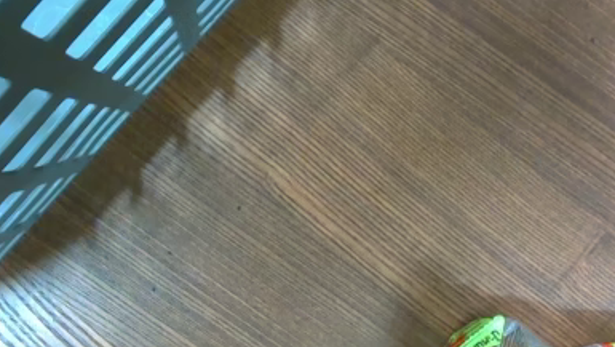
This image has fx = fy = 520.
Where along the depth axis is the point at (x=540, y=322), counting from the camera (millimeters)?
297

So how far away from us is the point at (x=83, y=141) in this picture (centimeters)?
19.7

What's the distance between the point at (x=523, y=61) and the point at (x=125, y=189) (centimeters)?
23.0

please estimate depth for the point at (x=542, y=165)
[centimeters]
29.8

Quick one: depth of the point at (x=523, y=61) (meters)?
0.298

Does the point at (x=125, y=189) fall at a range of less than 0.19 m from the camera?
Nope

